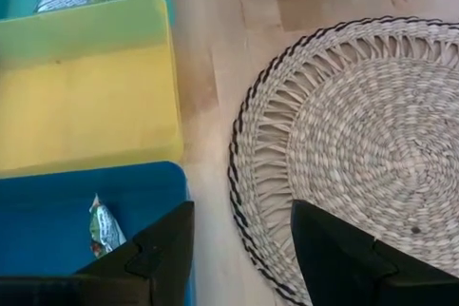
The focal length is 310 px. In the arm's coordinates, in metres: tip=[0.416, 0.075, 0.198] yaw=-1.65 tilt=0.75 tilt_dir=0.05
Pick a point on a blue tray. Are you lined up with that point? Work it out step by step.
Blue tray: at (24, 228)
Going straight down, the gripper lands at: (253, 262)
Error right in the picture ≈ -0.245 m
Error up in the picture ≈ 0.036 m
Picture right, in the arm's axes = (cos(yaw), sin(yaw)) = (cos(-1.65), sin(-1.65)) = (-0.079, -0.997)
Picture up, in the arm's axes = (-sin(yaw), cos(yaw)) = (0.997, -0.079)
Move = error right · picture right + error up · picture up = -0.245 · (-0.079, -0.997) + 0.036 · (0.997, -0.079) = (0.055, 0.241) m
Target = tip + move = (0.416, 0.075) + (0.055, 0.241) = (0.471, 0.316) m
Length of the move = √(0.055² + 0.241²) = 0.247 m
Lined up (within 0.02 m)? 0.247 ≥ 0.02, so no
